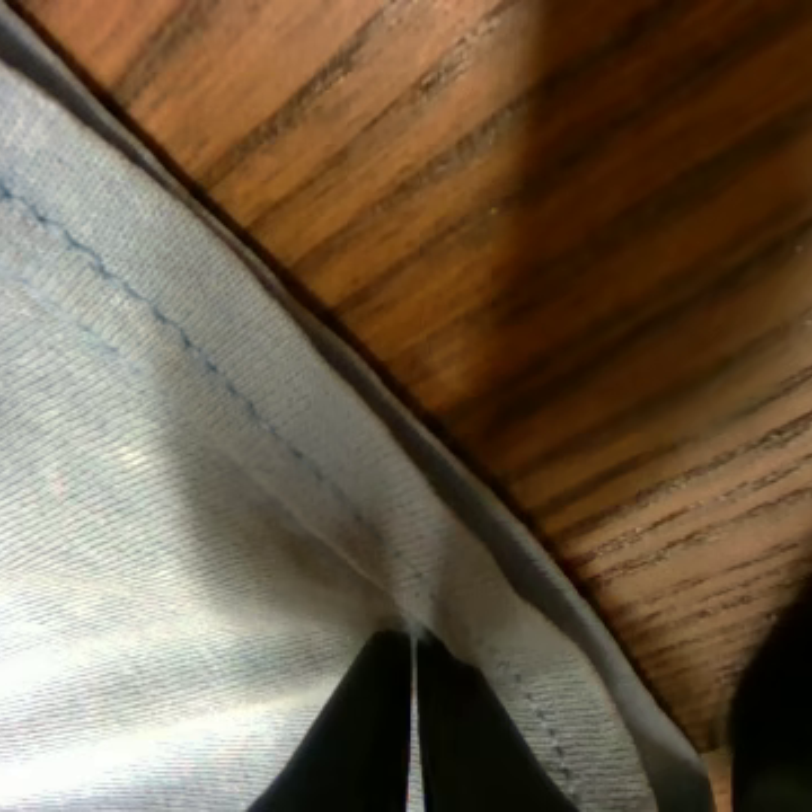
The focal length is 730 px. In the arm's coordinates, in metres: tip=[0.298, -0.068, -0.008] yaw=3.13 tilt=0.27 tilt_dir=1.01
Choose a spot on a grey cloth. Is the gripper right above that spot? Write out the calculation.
Grey cloth: pixel (75, 522)
Spot straight below the gripper: (411, 671)
Gap right in the picture ≈ -0.040 m
Gap up in the picture ≈ 0.022 m
Picture right, in the arm's axes = (cos(yaw), sin(yaw)) = (cos(3.13), sin(3.13)) = (-1.000, 0.012)
Picture up, in the arm's axes = (-sin(yaw), cos(yaw)) = (-0.012, -1.000)
Move = gap right × picture right + gap up × picture up = -0.040 × (-1.000, 0.012) + 0.022 × (-0.012, -1.000) = (0.040, -0.022) m
Target = tip + move = (0.298, -0.068) + (0.040, -0.022) = (0.338, -0.090) m
Distance to move = √(0.040² + (-0.022)²) = 0.046 m
Lined up (within 0.02 m)? 0.046 ≥ 0.02, so no
